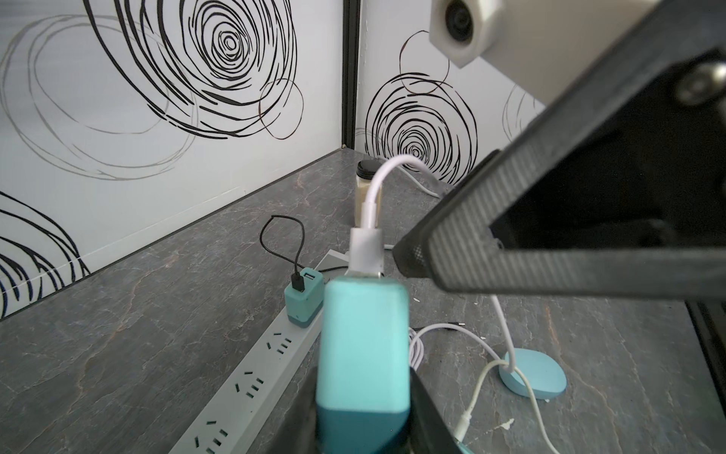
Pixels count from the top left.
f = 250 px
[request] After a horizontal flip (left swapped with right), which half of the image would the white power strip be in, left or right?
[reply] right
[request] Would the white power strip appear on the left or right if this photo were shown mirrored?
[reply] right
